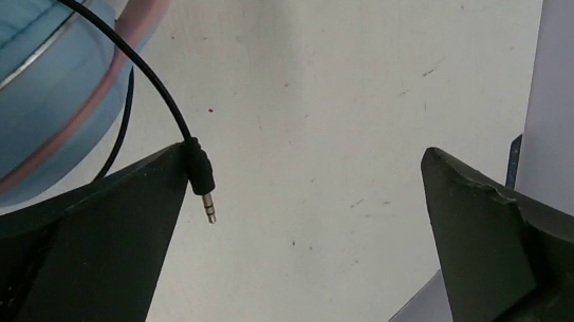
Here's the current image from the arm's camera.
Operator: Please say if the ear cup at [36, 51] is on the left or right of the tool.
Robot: Left
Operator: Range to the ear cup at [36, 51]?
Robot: 11.3 centimeters
